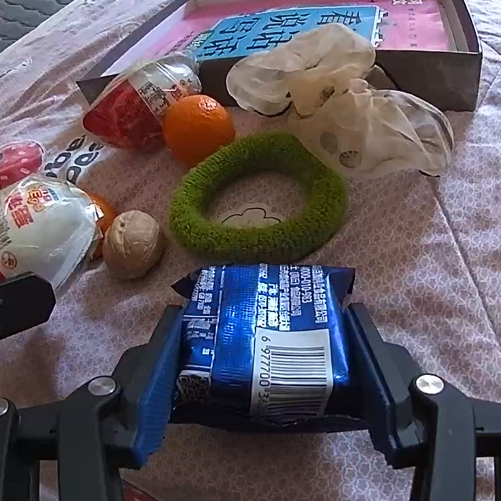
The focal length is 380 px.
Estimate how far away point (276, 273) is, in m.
0.120
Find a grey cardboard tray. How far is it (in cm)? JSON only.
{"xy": [445, 80], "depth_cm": 18.4}
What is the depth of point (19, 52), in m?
0.508
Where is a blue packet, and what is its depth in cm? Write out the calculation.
Pixel: (265, 347)
Edge pixels: (181, 345), (347, 344)
Span in the image = sqrt((347 - 181)^2 + (345 - 344)^2) = 166 px
Real span ≈ 4.7 cm
Depth = focal length * real span / span in the image = 380 * 4.7 / 166 = 10.8 cm
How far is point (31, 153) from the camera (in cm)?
27.4
